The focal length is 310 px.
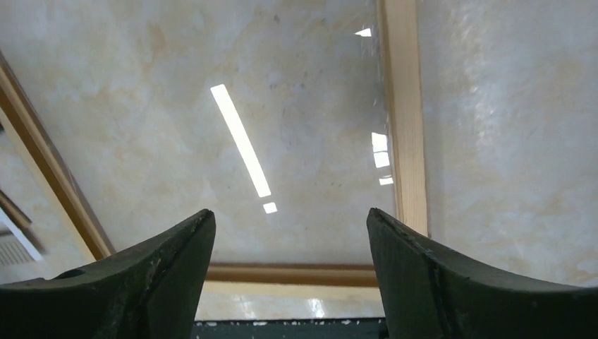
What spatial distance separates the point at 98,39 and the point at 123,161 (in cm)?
10.0

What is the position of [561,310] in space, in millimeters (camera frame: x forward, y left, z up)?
(45, -39, -21)

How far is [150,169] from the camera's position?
264 millimetres

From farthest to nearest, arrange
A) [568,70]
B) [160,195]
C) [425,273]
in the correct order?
[160,195]
[568,70]
[425,273]

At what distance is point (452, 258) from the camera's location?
0.282 ft

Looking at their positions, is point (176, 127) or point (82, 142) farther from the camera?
point (82, 142)

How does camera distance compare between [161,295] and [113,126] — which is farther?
[113,126]

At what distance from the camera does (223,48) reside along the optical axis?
7.90 inches

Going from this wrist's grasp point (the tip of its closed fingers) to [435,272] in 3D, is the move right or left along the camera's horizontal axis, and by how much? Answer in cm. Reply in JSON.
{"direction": "right", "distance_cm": 3.9}

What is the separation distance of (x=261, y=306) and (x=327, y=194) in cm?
15.7

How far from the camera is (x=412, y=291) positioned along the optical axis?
9.3 cm

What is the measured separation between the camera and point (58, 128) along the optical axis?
270 millimetres

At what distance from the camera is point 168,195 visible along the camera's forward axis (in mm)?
273

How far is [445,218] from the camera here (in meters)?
0.217

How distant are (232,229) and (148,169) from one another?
9.0 centimetres

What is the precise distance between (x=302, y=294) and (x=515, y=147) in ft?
0.649

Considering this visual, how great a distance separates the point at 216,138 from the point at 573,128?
229mm

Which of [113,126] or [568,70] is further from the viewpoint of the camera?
[113,126]

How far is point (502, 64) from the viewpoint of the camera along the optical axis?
0.546ft

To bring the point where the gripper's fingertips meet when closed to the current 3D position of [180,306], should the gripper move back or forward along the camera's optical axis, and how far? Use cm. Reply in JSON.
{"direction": "back", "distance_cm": 4.6}

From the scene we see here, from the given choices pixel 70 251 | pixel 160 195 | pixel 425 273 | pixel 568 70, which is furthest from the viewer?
pixel 70 251

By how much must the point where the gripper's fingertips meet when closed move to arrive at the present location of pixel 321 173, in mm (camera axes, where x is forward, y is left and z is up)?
(76, -20, 19)

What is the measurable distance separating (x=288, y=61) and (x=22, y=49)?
0.220 metres

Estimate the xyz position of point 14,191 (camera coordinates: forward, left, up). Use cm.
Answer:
(32.6, 30.8, -2.2)

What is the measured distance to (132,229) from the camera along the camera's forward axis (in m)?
0.308

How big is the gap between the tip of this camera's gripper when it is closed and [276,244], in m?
0.126

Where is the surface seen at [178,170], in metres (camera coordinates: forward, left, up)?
(0.258, 0.103, 0.001)
